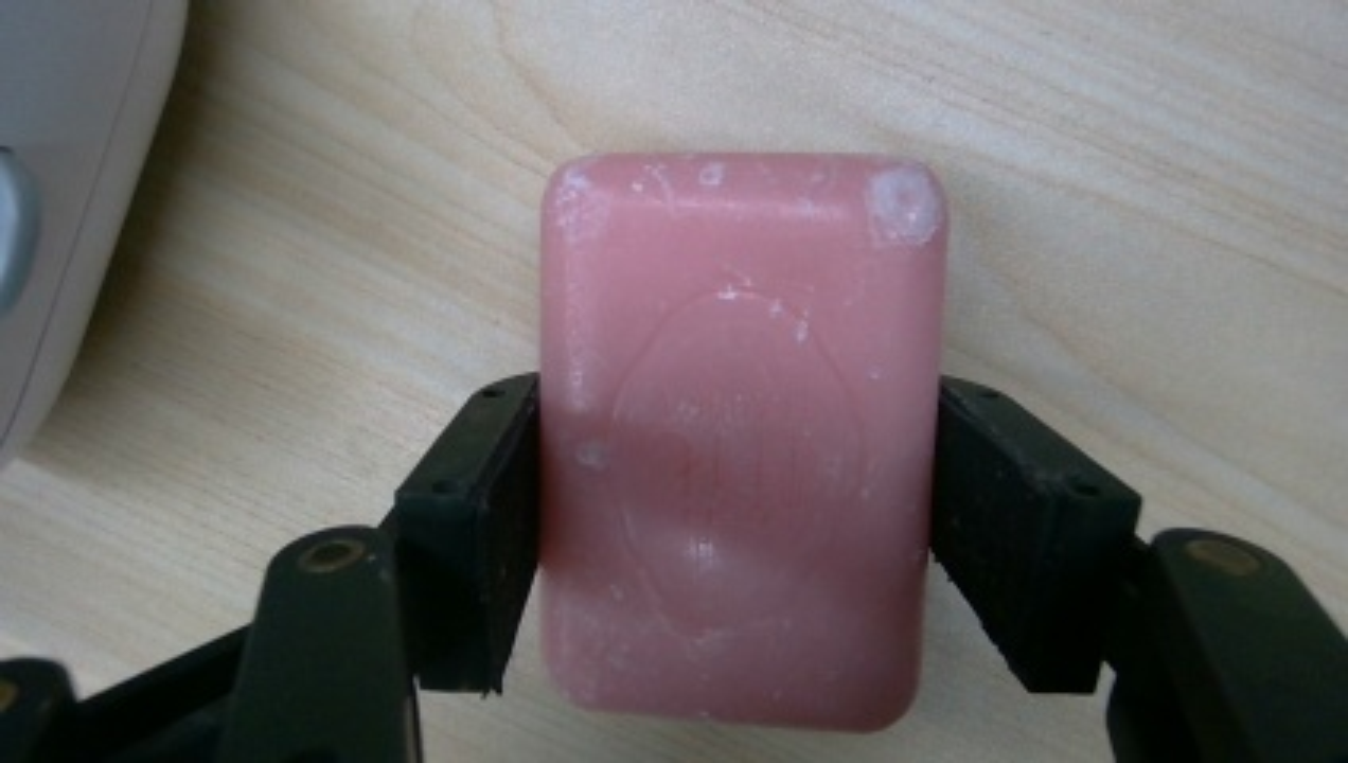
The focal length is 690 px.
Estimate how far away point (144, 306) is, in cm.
12.2
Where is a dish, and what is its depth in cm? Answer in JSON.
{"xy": [65, 208], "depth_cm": 8.2}
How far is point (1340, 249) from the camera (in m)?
0.10
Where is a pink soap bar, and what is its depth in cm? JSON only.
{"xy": [739, 430], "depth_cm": 7.3}
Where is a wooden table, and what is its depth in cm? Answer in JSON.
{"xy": [1114, 144], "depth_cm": 10.6}
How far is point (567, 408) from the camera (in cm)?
7.7
